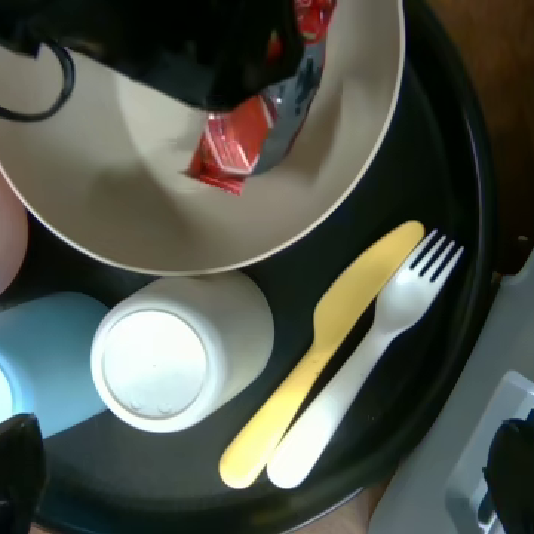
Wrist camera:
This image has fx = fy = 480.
(1) Does hugging the left side of the frame give less or more clearance from the plate at (125,208) than hugging the right side?
Solution: Less.
(2) A horizontal scan of the image sees the upturned white cup before the wrapper. At which edge, right or left, does the scan finish?
Solution: Right.
(3) If this photo were printed on clear film and viewed from the back, would the wrapper be on the right or left of the upturned white cup?
Solution: Left.
(4) Treating the image as a 2D array with row 0 at the bottom, is the wrapper in a higher-numbered row than the upturned white cup?
Solution: Yes.
